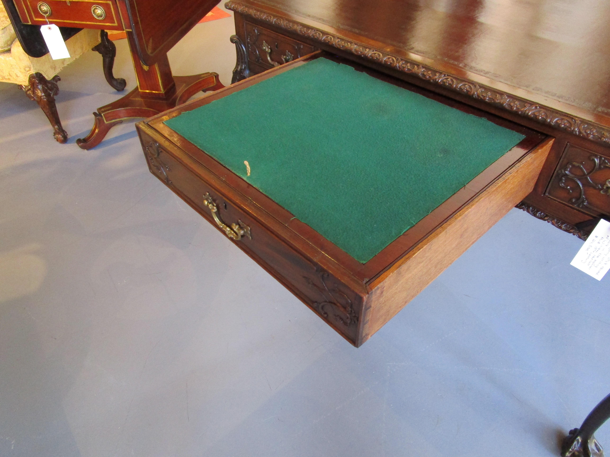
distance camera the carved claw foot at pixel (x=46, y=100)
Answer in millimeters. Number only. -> 2054
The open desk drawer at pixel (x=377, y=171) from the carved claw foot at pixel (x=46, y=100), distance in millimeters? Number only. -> 1555
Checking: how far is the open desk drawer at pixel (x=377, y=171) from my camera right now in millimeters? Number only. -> 988
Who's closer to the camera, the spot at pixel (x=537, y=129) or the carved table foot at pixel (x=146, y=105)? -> spot at pixel (x=537, y=129)
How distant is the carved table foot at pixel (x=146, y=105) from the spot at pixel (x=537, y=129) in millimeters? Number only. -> 1509
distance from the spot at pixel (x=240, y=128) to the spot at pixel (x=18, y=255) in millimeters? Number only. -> 1022
